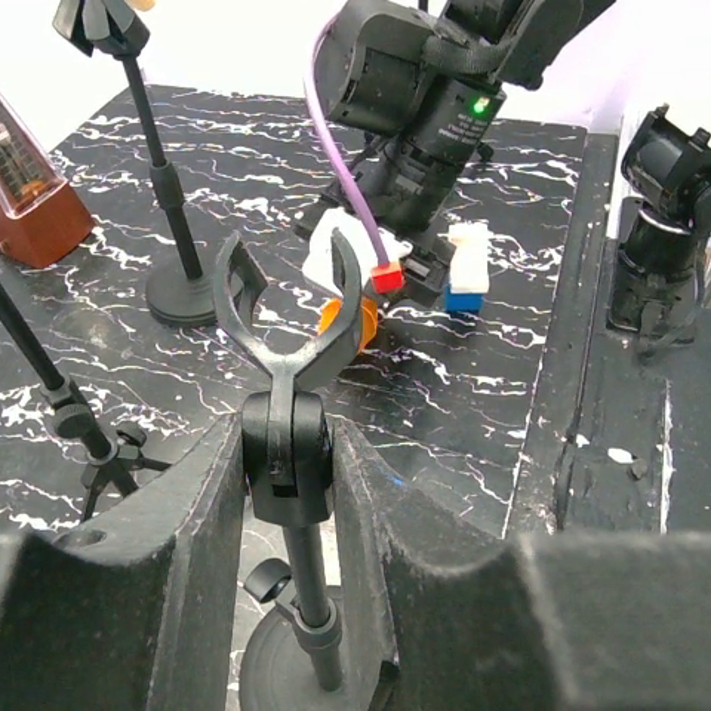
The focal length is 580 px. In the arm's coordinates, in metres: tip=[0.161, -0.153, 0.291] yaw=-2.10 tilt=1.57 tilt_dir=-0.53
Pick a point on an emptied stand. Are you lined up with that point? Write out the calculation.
Emptied stand: at (107, 25)
Going straight down, the gripper lands at: (288, 431)
Error right in the picture ~ -0.118 m
Error up in the picture ~ 0.305 m
Picture right, in the arm's axes = (cos(yaw), sin(yaw)) = (cos(-2.10), sin(-2.10)) = (-0.505, -0.863)
Picture up, in the arm's axes = (-sin(yaw), cos(yaw)) = (0.863, -0.505)
Move = error right * picture right + error up * picture up = -0.118 * (-0.505, -0.863) + 0.305 * (0.863, -0.505) = (0.323, -0.052) m
Target = tip + move = (0.161, -0.153) + (0.323, -0.052) = (0.484, -0.205) m
Distance to move = sqrt(0.323**2 + (-0.052)**2) = 0.327 m
Lined up (within 0.02 m)? 0.327 >= 0.02, so no
